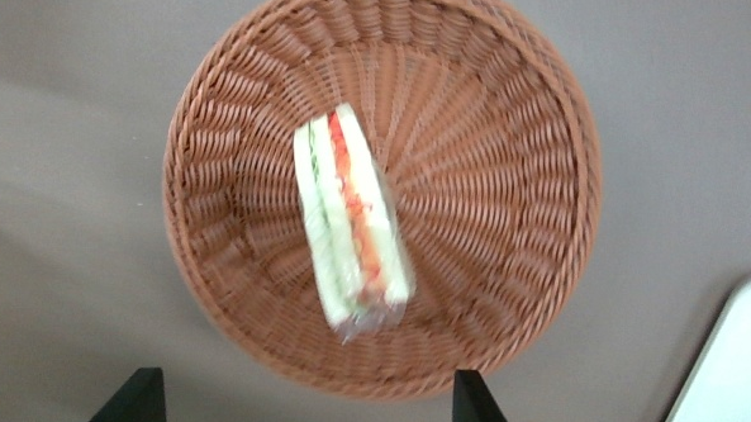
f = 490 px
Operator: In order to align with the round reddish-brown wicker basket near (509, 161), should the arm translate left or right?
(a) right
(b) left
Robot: a
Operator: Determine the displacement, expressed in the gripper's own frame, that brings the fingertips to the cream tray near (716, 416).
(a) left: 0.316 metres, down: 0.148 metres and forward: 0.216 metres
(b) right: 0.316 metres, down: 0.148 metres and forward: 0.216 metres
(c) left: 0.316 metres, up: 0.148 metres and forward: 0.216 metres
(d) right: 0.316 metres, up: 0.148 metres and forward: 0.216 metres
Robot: b
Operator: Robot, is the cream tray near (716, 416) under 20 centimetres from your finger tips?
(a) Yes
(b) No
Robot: b
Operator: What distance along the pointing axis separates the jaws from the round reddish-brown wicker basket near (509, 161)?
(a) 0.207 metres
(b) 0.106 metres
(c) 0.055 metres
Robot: a
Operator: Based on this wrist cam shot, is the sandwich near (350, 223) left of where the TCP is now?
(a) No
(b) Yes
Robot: a
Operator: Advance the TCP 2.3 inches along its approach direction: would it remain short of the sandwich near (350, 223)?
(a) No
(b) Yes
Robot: b
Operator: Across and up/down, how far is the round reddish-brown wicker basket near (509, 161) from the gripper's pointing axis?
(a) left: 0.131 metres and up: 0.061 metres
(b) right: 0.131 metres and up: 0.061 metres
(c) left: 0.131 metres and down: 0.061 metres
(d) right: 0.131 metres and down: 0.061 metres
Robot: b
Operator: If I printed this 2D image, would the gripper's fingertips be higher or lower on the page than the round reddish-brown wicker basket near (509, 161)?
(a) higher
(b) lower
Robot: b
